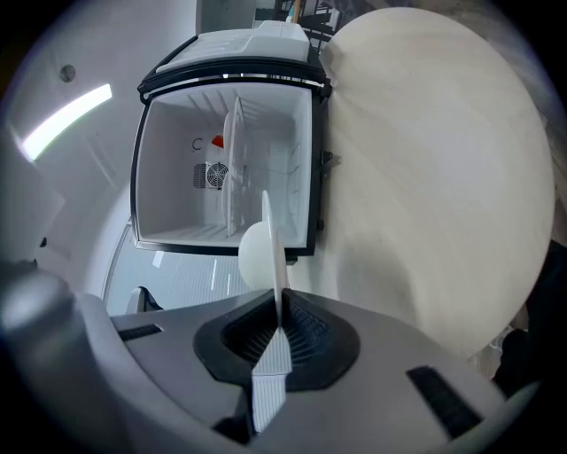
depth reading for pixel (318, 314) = 6.8 cm
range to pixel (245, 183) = 44.1 cm
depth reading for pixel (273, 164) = 44.3 cm
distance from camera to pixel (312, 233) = 28.7 cm
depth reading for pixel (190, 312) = 5.9 cm
